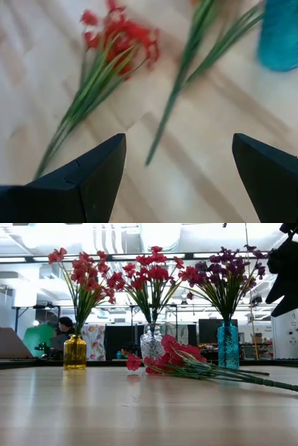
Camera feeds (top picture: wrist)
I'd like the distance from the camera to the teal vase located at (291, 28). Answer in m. Approx. 0.176 m.
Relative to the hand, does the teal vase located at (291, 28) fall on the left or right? Right.
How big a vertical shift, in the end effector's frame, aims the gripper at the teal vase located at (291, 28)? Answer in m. Up by 0.061 m.
